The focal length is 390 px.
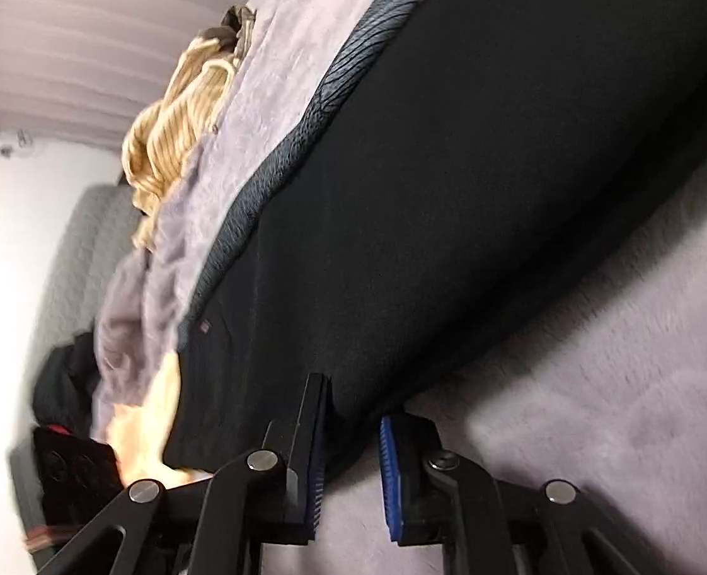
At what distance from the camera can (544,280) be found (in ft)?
0.28

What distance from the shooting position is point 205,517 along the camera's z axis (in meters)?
0.06

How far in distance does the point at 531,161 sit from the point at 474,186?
0.062ft

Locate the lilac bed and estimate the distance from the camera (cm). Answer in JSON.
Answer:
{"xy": [675, 363], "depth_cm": 5.9}

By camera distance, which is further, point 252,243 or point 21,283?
point 21,283

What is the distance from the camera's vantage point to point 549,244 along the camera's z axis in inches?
3.22

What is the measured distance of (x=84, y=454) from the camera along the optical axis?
0.19 metres

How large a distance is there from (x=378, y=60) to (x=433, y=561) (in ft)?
0.68

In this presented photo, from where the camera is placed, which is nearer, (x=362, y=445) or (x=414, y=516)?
(x=414, y=516)

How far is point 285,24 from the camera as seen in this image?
42.6 centimetres

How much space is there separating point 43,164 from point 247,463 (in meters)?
2.59

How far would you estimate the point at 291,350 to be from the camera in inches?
7.10

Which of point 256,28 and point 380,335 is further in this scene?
point 256,28

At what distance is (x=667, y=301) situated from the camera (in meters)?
0.06

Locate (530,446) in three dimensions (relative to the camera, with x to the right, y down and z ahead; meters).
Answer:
(0.045, 0.041, 0.086)

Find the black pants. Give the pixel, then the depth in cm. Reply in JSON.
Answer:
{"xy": [517, 161], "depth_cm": 8.5}

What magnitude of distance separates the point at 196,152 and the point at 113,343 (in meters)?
0.47

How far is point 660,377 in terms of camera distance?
0.201ft

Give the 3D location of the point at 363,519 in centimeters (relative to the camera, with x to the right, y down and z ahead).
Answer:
(0.4, 9.1, 13.3)
